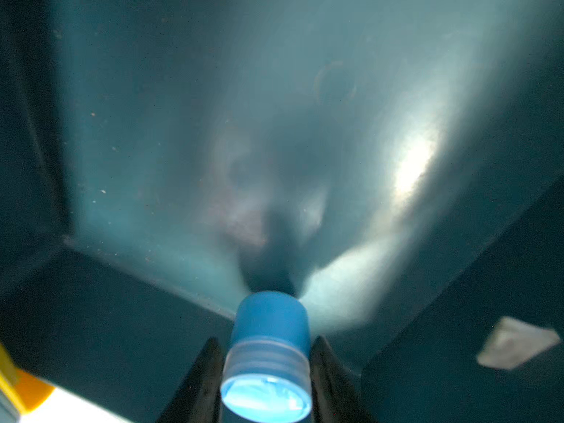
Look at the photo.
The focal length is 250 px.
end effector tip to the light blue paint can located at <268, 356> distance (mm): 16
